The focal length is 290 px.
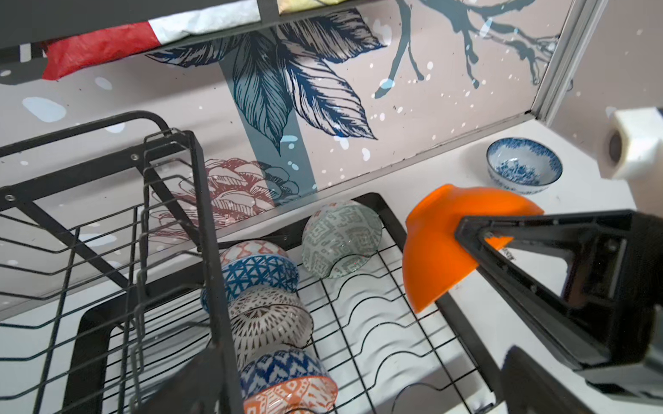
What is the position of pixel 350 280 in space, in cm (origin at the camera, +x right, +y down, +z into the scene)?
(2.8, 9.7, 41.1)

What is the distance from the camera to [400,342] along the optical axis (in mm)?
364

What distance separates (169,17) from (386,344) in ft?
1.234

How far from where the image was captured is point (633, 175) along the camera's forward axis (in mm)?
150

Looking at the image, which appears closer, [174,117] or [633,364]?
[633,364]

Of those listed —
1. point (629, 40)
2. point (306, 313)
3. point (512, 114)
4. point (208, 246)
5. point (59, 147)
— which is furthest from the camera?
point (512, 114)

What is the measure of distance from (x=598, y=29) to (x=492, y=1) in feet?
0.791

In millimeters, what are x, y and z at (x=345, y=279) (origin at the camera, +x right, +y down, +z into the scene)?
(21, 96, 413)

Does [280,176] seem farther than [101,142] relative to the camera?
Yes

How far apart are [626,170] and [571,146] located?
517 millimetres

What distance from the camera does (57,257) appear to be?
0.494 metres

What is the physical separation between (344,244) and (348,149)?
0.630 feet

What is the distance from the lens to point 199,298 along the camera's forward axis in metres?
0.433

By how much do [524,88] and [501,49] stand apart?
139 mm

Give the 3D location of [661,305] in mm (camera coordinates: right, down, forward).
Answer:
(123, 35, 97)

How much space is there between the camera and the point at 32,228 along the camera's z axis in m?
0.450

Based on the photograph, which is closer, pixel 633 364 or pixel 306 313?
pixel 633 364

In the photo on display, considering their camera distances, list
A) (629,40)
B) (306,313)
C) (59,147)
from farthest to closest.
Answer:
(629,40), (59,147), (306,313)

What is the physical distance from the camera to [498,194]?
0.181m

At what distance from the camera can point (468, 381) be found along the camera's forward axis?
32.7cm

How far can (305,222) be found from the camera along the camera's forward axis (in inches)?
17.09

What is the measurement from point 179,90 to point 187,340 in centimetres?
31.1

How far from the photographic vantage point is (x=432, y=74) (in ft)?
1.682
